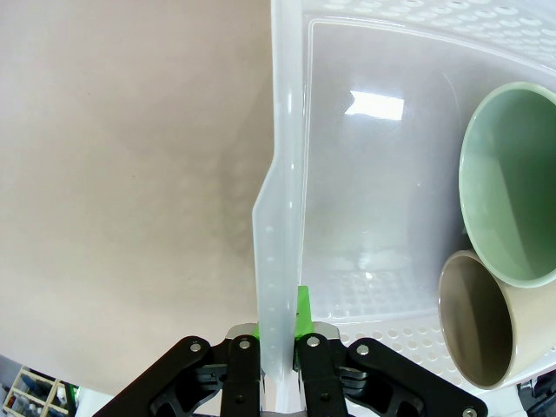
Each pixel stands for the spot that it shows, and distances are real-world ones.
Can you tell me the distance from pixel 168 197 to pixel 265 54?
9.1cm

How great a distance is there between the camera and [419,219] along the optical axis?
172 millimetres

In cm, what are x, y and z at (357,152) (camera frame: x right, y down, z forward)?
(4.0, -3.0, 15.2)

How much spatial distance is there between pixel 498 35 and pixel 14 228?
1.126ft

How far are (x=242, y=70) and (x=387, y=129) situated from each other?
75mm

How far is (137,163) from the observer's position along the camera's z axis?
0.508 feet

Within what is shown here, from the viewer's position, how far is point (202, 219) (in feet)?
0.566

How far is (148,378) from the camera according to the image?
0.079 meters

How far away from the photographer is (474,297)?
7.16 inches

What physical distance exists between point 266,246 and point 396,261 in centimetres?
12.7

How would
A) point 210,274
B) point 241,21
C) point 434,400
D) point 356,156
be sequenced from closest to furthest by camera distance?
1. point 434,400
2. point 241,21
3. point 356,156
4. point 210,274

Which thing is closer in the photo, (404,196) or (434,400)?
(434,400)

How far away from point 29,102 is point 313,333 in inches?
7.47

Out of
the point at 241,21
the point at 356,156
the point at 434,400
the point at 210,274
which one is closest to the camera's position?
the point at 434,400

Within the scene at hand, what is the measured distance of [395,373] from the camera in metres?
0.082

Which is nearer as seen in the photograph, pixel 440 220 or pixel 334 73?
pixel 334 73

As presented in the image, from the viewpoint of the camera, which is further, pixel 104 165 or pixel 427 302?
pixel 427 302

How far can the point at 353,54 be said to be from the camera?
0.421ft

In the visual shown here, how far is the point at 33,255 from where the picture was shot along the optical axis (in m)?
0.192

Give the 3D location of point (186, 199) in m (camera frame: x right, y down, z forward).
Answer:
(-0.049, -0.007, 0.166)

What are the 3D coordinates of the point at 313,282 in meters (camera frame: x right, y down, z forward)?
(0.023, 0.044, 0.196)

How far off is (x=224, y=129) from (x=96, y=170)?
7.9cm

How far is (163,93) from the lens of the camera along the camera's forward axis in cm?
13.6
